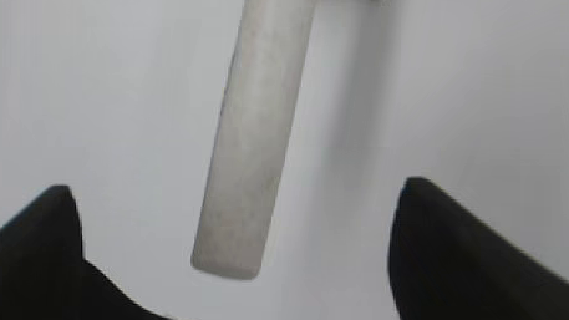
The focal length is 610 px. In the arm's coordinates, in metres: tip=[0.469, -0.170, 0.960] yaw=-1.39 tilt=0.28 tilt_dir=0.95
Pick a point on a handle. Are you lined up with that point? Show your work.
Handle: pixel (259, 113)
Where the gripper would land: (258, 181)
Gap right in the image ≈ -0.001 m
Gap up in the image ≈ 0.017 m
Image right, in the arm's axes = (cos(yaw), sin(yaw)) = (cos(-1.39), sin(-1.39)) = (0.180, -0.984)
Image up, in the arm's axes = (-sin(yaw), cos(yaw)) = (0.984, 0.180)
Move = gap right * image right + gap up * image up = -0.001 * (0.180, -0.984) + 0.017 * (0.984, 0.180) = (0.017, 0.004) m
Target = tip + move = (0.469, -0.170) + (0.017, 0.004) = (0.486, -0.166) m
Distance to move = sqrt(0.017^2 + 0.004^2) = 0.017 m
Lined up (within 0.02 m)? 0.017 < 0.02, so yes
